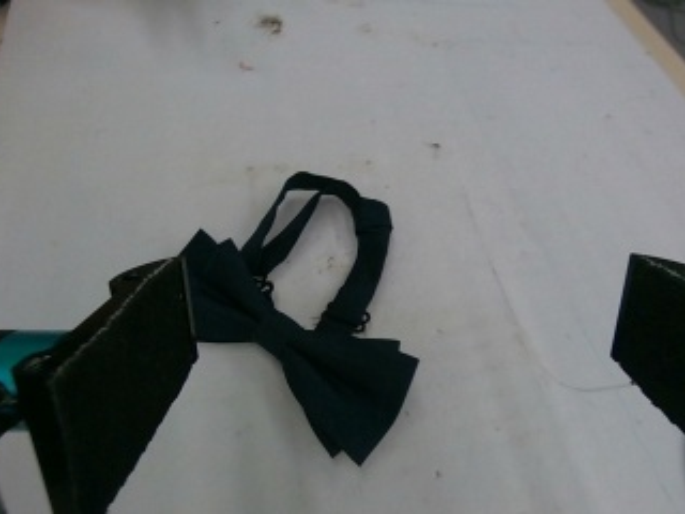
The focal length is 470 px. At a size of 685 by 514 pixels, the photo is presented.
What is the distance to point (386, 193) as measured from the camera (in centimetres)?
27.1

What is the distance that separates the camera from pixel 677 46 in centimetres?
185.0

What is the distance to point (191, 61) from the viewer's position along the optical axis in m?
0.307

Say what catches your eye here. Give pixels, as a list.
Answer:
- tie [313, 330]

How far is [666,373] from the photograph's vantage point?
8.1 cm

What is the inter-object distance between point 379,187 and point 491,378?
0.122 meters

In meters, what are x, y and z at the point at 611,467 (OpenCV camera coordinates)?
(0.120, 0.095, 0.204)

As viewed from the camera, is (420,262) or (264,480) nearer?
(264,480)

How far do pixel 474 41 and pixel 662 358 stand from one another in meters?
0.354

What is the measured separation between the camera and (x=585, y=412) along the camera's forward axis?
0.217m

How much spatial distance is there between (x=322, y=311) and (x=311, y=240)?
0.134 feet

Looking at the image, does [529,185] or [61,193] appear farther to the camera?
[529,185]

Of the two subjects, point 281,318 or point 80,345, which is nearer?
point 80,345

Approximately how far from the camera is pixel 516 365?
0.225 meters

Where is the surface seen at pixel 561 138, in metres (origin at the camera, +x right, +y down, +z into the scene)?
(0.155, -0.084, 0.325)

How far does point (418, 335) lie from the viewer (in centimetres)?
22.6

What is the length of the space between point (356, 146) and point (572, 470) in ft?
0.675

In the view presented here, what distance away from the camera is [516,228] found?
0.273 m
